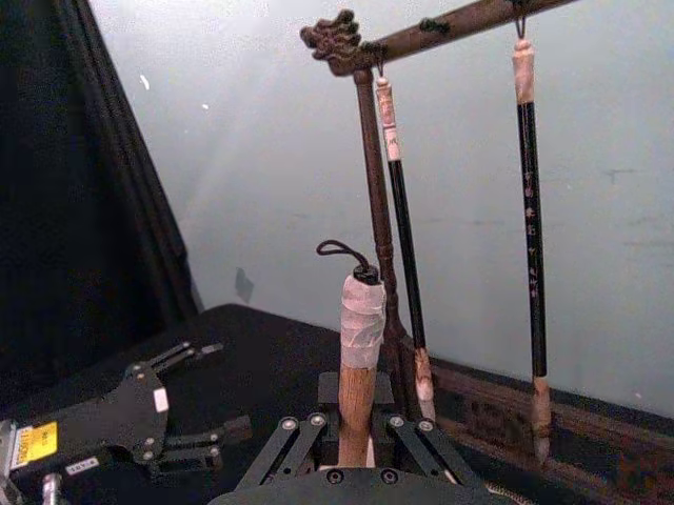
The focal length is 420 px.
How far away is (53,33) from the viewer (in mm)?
764

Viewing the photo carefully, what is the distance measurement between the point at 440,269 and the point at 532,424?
9.33 inches

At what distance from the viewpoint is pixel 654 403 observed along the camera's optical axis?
366 millimetres

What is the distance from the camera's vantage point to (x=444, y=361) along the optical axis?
0.513 meters

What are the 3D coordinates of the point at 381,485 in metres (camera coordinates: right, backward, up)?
(0.011, -0.094, -0.053)

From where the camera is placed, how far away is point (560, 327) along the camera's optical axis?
401 millimetres

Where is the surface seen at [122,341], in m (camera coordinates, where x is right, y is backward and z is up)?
(-0.440, -0.856, -0.184)

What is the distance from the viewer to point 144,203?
0.850 metres

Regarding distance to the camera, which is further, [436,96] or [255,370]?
[255,370]

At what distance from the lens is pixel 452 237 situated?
1.473 ft

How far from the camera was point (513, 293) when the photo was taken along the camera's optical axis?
0.423 metres

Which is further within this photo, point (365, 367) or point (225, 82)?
point (225, 82)

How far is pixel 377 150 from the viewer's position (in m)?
0.284

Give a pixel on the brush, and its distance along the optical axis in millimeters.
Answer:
[360, 363], 129 millimeters

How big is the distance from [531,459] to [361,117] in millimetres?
252

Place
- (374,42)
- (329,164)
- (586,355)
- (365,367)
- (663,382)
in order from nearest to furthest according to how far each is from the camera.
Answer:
(365,367)
(374,42)
(663,382)
(586,355)
(329,164)

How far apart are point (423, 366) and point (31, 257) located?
2.520 feet

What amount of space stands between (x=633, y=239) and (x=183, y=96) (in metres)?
0.667
